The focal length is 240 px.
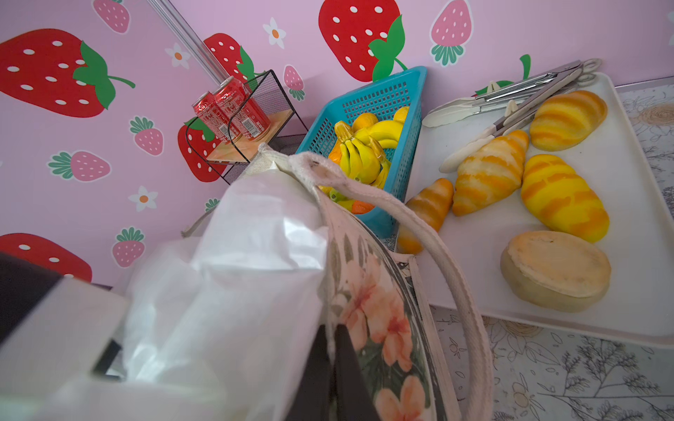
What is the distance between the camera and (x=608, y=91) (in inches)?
13.12

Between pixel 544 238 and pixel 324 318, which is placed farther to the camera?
pixel 544 238

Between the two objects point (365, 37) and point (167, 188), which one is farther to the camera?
point (167, 188)

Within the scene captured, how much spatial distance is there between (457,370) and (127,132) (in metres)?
0.826

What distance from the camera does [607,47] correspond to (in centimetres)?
33.7

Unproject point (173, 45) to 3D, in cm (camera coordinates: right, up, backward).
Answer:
(-45.5, 42.7, -67.1)

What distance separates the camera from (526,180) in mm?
302

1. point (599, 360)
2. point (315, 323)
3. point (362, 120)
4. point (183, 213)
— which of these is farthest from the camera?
point (183, 213)

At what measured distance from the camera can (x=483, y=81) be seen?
0.444m

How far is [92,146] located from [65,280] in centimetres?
70.7

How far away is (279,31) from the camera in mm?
564

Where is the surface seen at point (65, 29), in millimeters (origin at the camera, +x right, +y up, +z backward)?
(-595, 365, -523)

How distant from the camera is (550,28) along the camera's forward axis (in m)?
0.351

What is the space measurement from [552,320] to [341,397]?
28.3 cm

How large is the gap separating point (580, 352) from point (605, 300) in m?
0.053

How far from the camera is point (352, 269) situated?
0.101 meters

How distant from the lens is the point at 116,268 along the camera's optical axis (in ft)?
1.972
